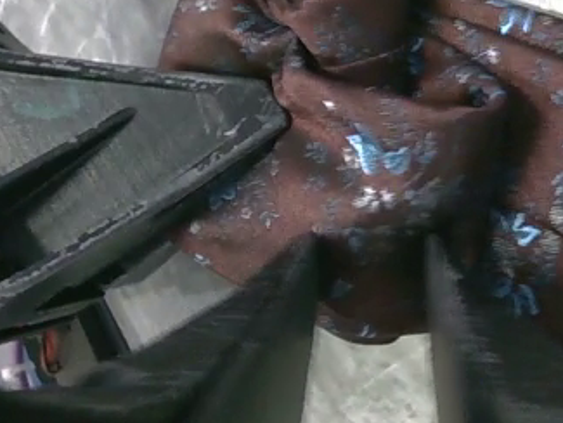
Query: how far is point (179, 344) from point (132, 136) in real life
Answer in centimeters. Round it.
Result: ~9 cm.
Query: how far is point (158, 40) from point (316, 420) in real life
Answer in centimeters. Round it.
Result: ~15 cm.
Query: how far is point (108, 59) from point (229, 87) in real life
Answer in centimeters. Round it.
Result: ~15 cm.
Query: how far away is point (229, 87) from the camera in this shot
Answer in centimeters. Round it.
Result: ~16 cm.
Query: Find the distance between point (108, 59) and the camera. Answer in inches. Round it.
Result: ~12 in.
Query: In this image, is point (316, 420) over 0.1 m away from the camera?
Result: Yes.
